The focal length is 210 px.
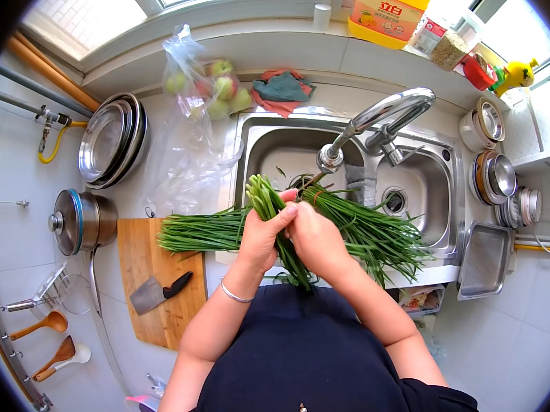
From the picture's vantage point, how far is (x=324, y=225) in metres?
0.305

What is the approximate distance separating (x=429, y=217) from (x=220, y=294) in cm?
72.5

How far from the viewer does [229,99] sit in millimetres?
478

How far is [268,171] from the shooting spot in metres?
0.705

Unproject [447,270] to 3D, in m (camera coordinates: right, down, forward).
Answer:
(0.539, 0.202, 0.475)

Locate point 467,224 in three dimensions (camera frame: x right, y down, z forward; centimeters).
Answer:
(62.2, 5.7, 47.0)

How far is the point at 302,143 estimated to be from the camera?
0.702 meters

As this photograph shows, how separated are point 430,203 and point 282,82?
63.8 centimetres

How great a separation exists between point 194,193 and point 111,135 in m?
0.407

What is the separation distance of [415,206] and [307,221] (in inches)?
22.65

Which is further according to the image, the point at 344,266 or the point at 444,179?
the point at 444,179

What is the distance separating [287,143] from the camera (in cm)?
69.7

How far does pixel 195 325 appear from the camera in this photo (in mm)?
277

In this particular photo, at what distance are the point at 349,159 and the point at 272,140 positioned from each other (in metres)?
0.258

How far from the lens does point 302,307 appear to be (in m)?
0.351

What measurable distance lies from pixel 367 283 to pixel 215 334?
0.245 m

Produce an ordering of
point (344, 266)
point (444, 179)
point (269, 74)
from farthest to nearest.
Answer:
point (444, 179)
point (269, 74)
point (344, 266)

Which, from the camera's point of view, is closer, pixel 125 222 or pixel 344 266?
pixel 344 266

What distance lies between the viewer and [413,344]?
0.753ft

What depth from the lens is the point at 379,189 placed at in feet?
2.190

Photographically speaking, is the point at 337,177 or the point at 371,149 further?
the point at 337,177

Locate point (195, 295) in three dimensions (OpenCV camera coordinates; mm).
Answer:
(-219, 243, 514)

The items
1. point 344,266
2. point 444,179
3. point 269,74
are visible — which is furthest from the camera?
point 444,179
